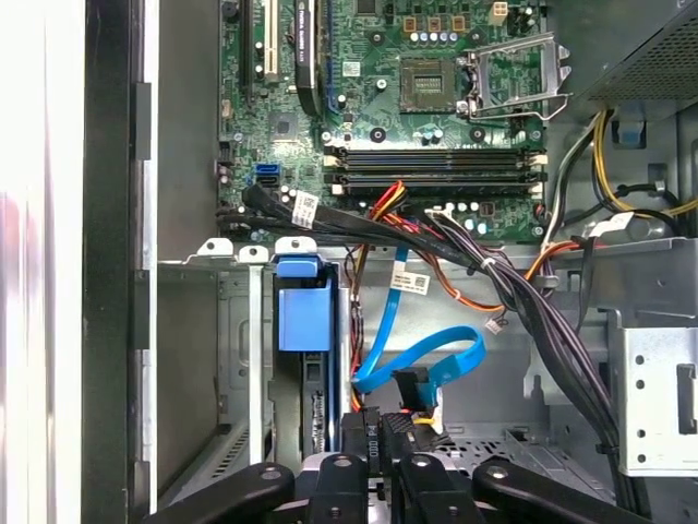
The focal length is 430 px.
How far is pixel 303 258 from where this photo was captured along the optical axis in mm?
185

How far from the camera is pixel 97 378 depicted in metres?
0.165

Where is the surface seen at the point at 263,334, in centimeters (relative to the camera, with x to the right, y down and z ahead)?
(-3.6, 2.9, 18.7)

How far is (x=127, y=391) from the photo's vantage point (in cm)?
16.5

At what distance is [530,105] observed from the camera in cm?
31.2

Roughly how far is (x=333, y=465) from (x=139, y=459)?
101mm

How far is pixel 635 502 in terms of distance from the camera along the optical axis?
0.625 feet

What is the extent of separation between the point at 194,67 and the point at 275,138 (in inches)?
2.97

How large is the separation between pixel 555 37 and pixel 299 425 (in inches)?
12.61

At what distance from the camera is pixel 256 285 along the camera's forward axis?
18.5 cm

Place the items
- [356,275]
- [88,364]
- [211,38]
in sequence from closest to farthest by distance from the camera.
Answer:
[88,364] → [356,275] → [211,38]

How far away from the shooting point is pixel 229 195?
1.062ft

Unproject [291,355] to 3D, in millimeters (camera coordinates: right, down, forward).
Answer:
(-23, 38, 186)

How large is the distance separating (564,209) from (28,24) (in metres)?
0.445

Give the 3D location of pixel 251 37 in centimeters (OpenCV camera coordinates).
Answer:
(-7.1, -17.1, 32.1)

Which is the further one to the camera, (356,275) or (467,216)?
(467,216)

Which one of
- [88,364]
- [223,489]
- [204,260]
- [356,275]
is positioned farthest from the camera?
[356,275]

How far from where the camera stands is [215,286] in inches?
12.88

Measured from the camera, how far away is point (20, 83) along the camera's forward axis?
34.5cm

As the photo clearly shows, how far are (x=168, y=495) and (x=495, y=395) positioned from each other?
0.781ft

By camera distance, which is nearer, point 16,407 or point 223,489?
point 223,489

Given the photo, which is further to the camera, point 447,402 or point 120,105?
point 447,402

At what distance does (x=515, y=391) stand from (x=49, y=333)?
1.215 feet
